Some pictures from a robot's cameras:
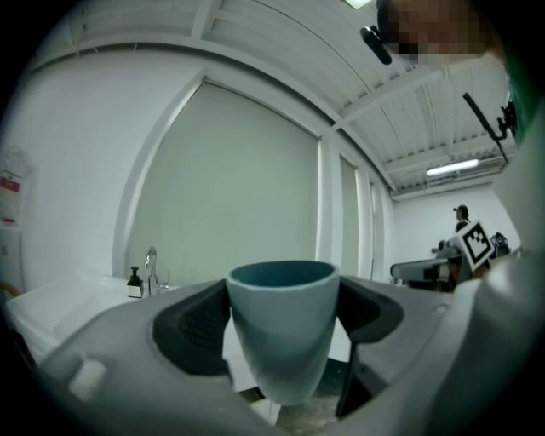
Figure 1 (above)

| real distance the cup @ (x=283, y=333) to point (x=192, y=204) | 0.95 m |
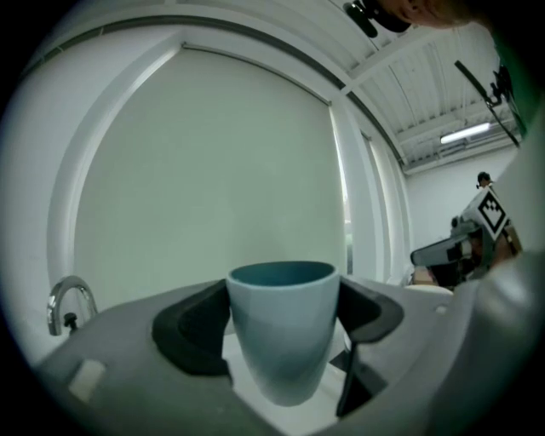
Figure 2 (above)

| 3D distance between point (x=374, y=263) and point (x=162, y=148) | 1.53 m |
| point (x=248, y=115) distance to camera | 0.61 m |
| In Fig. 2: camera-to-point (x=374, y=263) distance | 0.88 m |
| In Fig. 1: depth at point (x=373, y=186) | 2.62 m |
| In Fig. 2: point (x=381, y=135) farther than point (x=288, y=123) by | 1.13 m |
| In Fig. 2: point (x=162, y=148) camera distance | 0.38 m |
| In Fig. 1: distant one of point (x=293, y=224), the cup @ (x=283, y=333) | point (x=293, y=224) |
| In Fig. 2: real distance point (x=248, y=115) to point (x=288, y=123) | 0.29 m |
